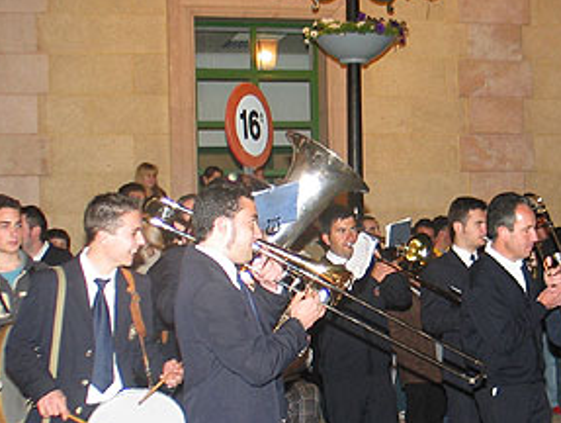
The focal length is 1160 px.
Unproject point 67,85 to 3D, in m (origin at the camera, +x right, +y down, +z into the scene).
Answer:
(-2.33, -1.38, 13.14)

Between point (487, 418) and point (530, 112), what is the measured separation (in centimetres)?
846

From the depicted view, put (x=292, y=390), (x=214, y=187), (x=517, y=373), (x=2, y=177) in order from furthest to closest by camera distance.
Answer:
(x=2, y=177) > (x=292, y=390) > (x=517, y=373) > (x=214, y=187)

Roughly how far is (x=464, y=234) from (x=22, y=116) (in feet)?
22.7

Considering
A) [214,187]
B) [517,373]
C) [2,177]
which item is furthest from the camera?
[2,177]

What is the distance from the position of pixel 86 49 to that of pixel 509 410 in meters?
8.26

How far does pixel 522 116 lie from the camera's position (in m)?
14.1

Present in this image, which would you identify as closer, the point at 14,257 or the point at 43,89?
the point at 14,257

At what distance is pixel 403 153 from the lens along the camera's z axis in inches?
542

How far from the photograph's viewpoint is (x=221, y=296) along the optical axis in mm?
4709

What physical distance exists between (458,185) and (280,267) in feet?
28.8

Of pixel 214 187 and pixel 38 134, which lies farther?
pixel 38 134

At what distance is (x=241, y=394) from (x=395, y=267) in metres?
2.80

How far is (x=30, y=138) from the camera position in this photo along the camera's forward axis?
1302cm

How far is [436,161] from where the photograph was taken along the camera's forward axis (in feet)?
45.4

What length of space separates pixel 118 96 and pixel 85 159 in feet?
2.61

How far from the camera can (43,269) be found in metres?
5.70

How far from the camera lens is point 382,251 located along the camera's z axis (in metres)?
7.89

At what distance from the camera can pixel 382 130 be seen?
45.0 ft

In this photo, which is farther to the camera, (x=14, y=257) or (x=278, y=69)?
(x=278, y=69)

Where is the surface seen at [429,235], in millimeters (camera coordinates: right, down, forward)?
(1350, 220, 10486)

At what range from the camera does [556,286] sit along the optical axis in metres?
6.23

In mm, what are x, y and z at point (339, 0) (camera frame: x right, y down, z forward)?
(694, -2447, 13726)
